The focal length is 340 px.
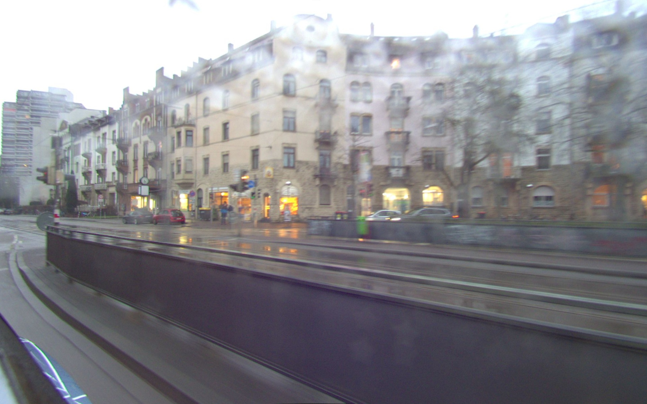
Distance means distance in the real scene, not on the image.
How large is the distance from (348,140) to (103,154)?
48097 mm

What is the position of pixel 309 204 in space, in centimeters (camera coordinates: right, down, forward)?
(-89, 37, 3283)

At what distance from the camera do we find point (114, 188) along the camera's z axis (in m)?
56.3

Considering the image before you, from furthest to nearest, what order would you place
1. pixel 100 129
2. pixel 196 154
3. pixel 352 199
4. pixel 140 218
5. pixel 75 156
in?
pixel 75 156
pixel 100 129
pixel 196 154
pixel 140 218
pixel 352 199

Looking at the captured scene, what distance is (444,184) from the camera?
34230mm

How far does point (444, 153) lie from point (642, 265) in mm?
28210

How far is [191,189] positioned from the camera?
40.8 metres

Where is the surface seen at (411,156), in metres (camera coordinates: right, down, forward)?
(9.63, -4.47, 34.58)

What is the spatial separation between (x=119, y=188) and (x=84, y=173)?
616 inches

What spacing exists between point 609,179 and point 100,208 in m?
65.1

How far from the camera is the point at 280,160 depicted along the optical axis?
31942 millimetres

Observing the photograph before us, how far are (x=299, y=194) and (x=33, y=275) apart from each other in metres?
25.7

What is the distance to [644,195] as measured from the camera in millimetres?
29080

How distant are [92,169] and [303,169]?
5135 cm

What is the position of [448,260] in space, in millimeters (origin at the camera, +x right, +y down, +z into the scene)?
(3556, 1594, 9233)

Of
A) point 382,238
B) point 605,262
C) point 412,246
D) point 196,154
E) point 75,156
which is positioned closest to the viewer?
point 605,262

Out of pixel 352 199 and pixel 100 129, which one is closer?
pixel 352 199

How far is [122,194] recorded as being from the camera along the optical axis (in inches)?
2147

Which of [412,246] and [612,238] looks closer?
[612,238]

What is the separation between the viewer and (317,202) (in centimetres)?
3307

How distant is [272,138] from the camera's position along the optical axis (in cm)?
3187

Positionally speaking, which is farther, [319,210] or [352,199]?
[319,210]

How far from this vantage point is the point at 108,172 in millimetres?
58216
